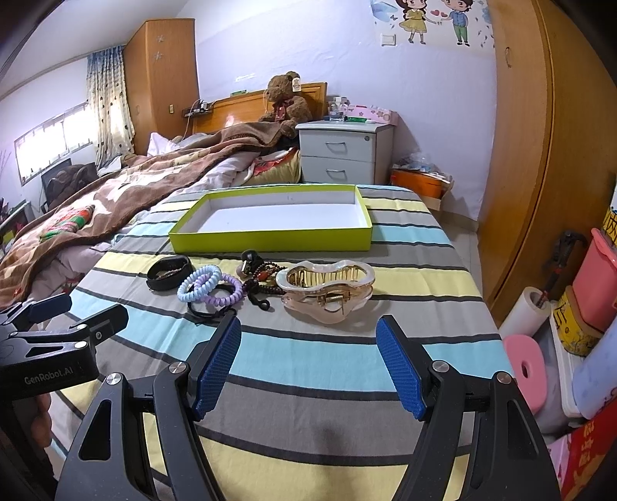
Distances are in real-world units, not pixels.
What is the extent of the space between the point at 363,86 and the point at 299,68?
1.636 ft

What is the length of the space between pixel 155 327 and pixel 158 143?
84.90 inches

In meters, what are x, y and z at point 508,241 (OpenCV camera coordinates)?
(0.697, -0.061, 0.600)

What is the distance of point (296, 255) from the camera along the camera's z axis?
29.5 cm

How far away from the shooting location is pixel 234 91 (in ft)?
5.302

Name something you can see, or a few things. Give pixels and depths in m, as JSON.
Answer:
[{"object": "green box", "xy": [270, 232], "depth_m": 0.283}]

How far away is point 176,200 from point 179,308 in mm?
378

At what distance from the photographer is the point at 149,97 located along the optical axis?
1.452 metres

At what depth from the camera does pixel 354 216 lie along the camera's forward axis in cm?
36.9

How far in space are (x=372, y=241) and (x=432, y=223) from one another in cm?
12.5

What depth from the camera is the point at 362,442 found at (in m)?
0.120

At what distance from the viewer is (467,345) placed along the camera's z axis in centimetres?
16.9

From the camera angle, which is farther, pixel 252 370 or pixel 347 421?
pixel 252 370

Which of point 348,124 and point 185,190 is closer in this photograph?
point 185,190

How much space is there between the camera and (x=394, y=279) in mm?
249

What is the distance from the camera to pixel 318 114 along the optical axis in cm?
129.6

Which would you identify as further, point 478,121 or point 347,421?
point 478,121

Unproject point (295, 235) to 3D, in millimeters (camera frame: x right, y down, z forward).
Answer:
(-13, -28, 284)
